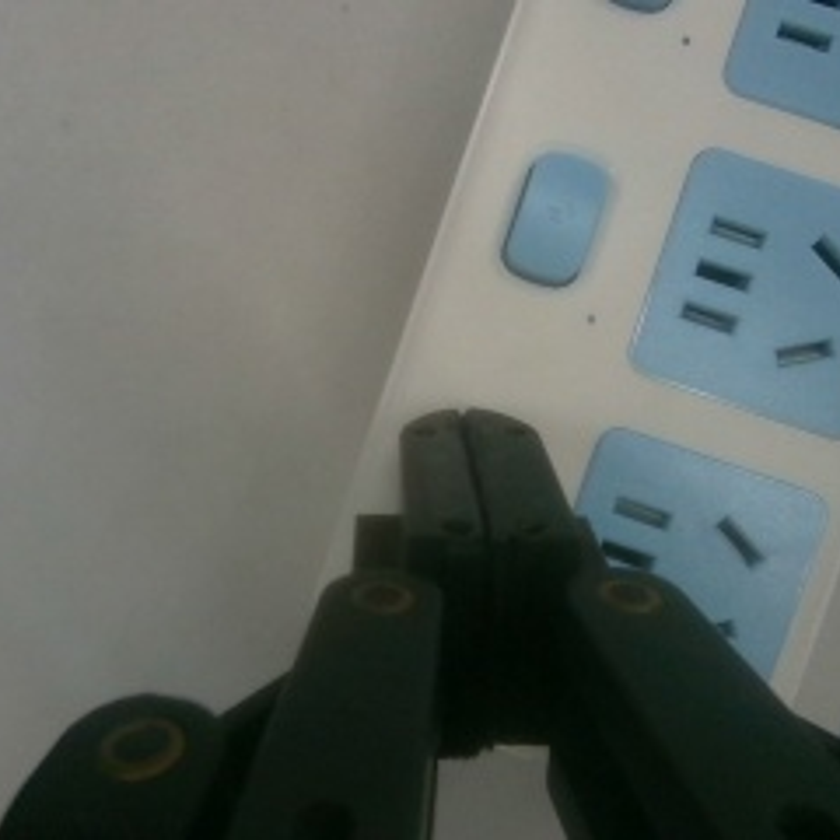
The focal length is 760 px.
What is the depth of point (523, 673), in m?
0.08
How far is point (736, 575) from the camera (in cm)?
10.7
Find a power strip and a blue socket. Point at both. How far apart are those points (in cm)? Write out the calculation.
Power strip: at (705, 264), depth ≈ 10.7 cm
Blue socket: at (775, 292), depth ≈ 10.7 cm
Difference in the image plane ≈ 1.1 cm
Depth difference = 10.7 - 10.7 = 0.0 cm
Distance = √(difference in the image plane² + depth difference²) = √(1.1² + 0.0²) = 1.1 cm
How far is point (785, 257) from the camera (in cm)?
10.7
